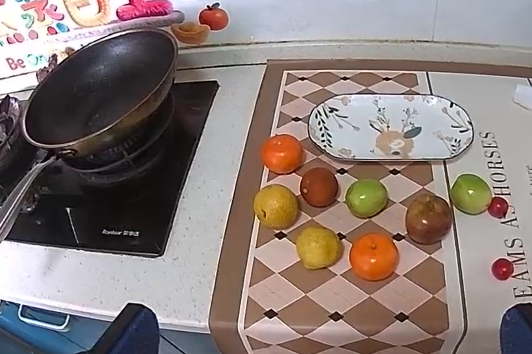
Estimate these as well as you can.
(1) If you packed items into a bag while scanning the picture left to right, would the brown fruit located at x=319, y=187 go in after the dark red apple located at x=428, y=218?
Solution: No.
(2) If this image had been mistakenly mirrored left-to-right, on which side of the black wok located at x=100, y=92 would the dark red apple located at x=428, y=218 appear, left or right?
Solution: Left.
(3) When adding a border on one side to centre the black wok located at x=100, y=92, which side is left without a border, left or right?
Solution: Right.
(4) Would it be wrong to call the dark red apple located at x=428, y=218 the smaller one compared with the empty oval flowered plate located at x=390, y=126?
Solution: No.
